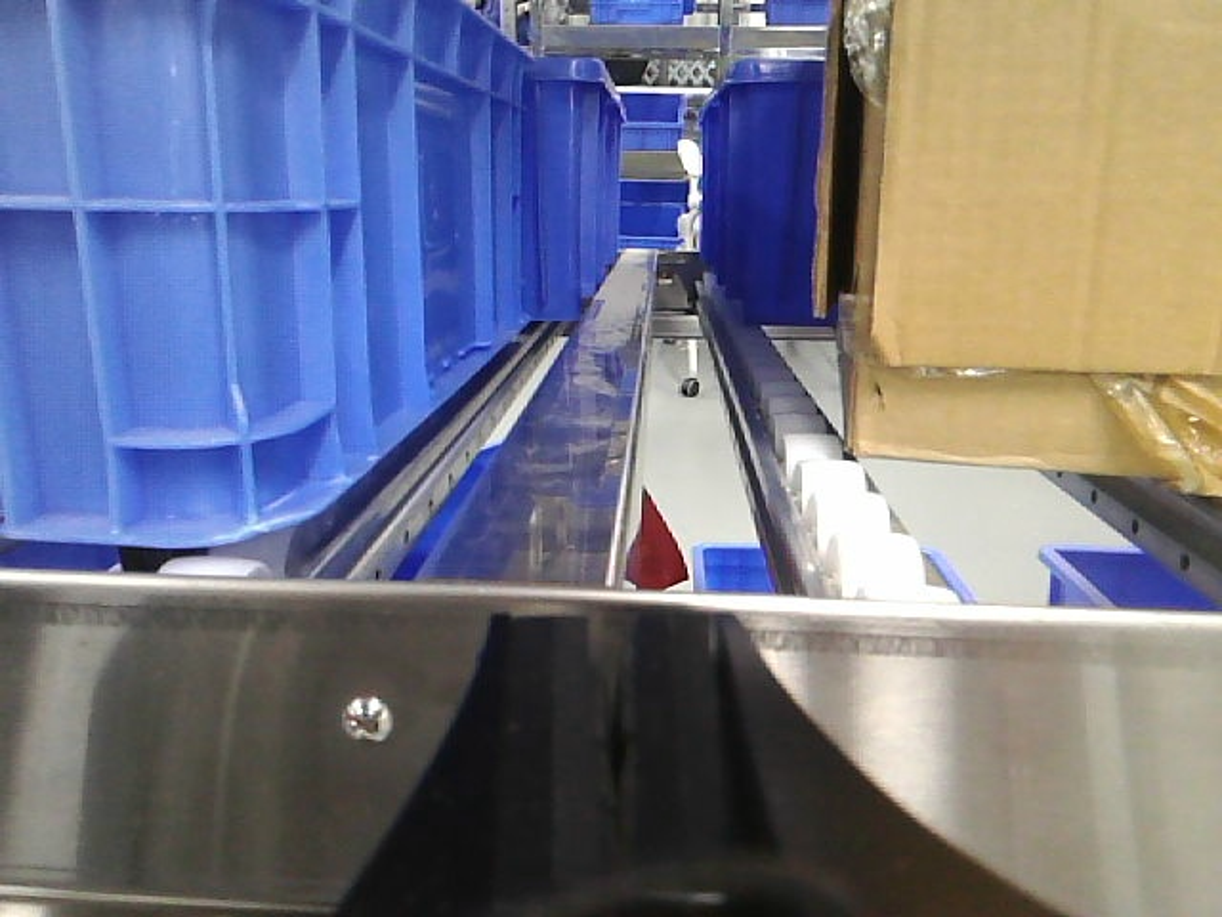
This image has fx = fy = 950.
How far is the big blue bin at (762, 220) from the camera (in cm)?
61.4
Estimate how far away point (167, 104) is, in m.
0.208
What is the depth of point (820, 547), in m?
0.287
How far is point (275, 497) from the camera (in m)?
0.248
